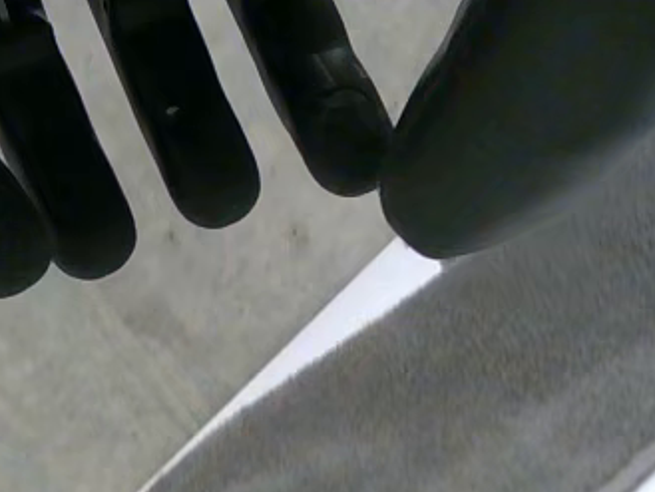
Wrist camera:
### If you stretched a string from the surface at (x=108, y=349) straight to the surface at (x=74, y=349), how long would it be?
approx. 0.030 m

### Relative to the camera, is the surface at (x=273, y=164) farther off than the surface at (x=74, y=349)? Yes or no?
yes

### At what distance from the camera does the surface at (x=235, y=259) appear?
approx. 0.752 m

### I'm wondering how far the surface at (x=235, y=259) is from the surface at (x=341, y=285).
approx. 0.121 m

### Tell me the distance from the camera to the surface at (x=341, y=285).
approx. 0.812 m

